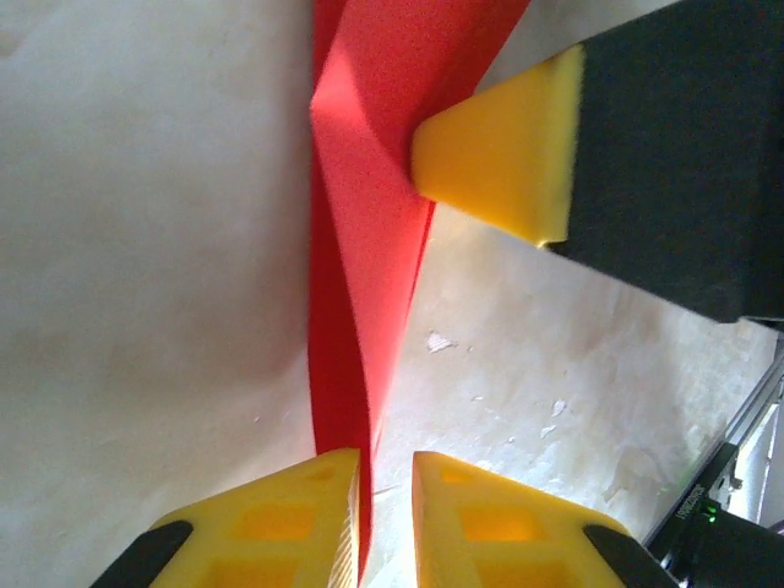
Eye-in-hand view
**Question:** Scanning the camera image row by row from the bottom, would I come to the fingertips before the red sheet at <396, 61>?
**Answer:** Yes.

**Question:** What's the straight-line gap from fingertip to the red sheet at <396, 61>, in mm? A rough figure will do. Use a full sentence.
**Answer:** The distance from the fingertips to the red sheet at <396, 61> is 83 millimeters.

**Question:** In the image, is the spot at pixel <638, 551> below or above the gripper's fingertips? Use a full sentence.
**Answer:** In the image, the spot at pixel <638, 551> is below the gripper's fingertips.

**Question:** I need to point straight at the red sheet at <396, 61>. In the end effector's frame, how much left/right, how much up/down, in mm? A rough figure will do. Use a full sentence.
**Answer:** The alignment correction needed for the red sheet at <396, 61> in the gripper's frame is 1 millimeter right and 72 millimeters up.

